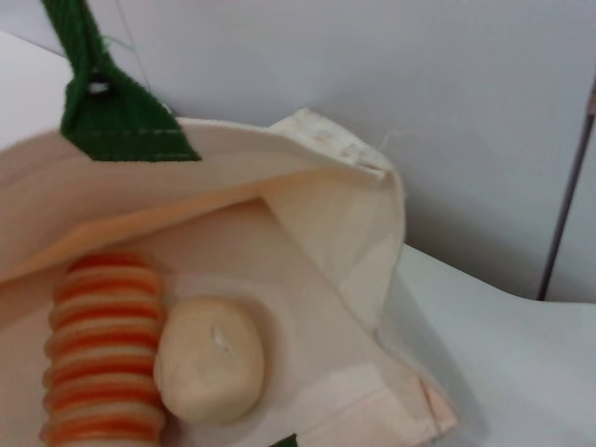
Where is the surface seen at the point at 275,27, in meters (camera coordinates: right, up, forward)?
(-0.019, 0.130, 0.372)

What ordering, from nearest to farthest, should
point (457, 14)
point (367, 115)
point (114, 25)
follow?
point (457, 14)
point (367, 115)
point (114, 25)

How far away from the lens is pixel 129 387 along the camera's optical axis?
0.287 meters

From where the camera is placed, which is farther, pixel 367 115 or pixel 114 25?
pixel 114 25

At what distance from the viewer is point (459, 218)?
1.196 feet

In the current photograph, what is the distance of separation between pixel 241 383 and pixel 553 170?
19.6cm

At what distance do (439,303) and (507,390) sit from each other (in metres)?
0.062

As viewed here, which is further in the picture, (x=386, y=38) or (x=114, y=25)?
(x=114, y=25)

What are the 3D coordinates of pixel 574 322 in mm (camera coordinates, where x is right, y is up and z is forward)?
(146, -53, 308)

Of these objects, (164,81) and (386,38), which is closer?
(386,38)

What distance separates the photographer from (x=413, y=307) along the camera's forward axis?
0.329 metres

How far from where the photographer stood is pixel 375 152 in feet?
1.240

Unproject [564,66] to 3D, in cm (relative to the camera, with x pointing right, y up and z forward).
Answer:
(11.9, 7.2, 26.0)

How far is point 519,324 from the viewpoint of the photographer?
0.311m

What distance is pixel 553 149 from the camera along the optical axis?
29.0 centimetres

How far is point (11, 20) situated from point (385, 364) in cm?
64.1

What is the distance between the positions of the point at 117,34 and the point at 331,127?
252mm

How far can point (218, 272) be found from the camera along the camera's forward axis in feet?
1.176

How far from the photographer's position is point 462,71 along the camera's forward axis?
29.7 cm

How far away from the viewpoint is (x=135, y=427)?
27.6 centimetres

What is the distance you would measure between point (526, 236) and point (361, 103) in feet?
0.424

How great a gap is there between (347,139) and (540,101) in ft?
0.443

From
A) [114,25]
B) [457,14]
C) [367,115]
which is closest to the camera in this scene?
[457,14]
